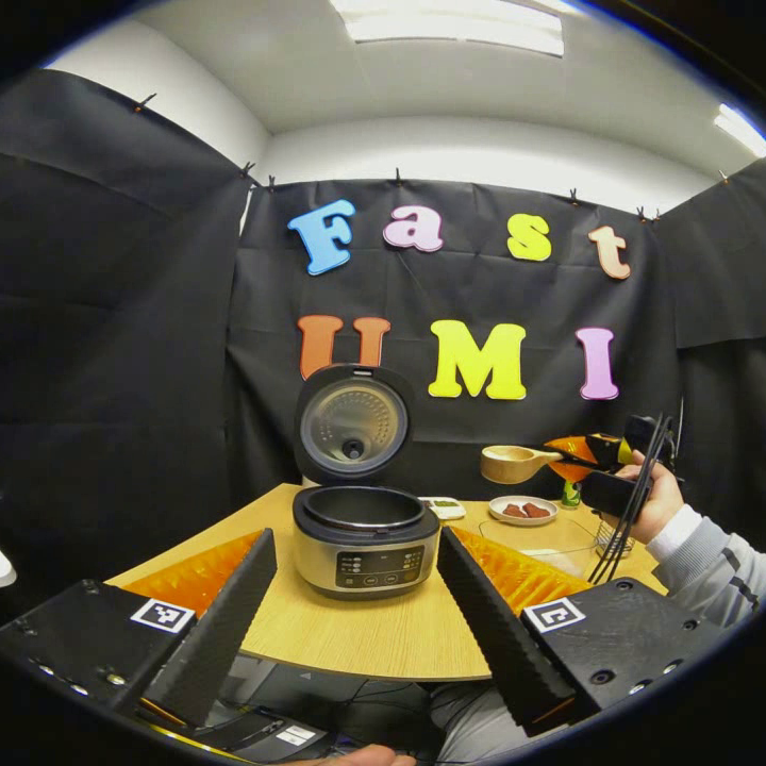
The rice cooker at column 367, row 528 is how far from the camera? In mm, please.

Around 416 mm

Planning a pinch grasp on the lid at column 353, row 395: how wide is it? In mm, please.

Around 200 mm

